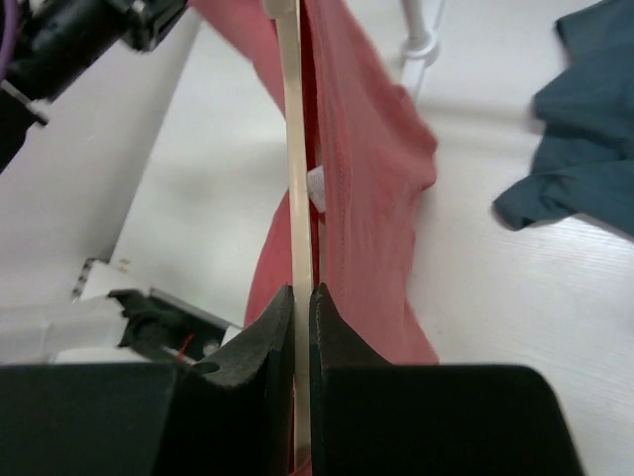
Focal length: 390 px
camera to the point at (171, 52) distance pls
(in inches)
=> The depth is 35 in.
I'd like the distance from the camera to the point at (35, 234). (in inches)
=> Depth: 30 in.
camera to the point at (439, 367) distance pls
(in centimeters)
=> 3 cm.
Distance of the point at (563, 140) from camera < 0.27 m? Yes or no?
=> No.
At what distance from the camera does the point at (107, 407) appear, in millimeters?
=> 31 mm from the camera.
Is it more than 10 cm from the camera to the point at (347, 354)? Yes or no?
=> No.
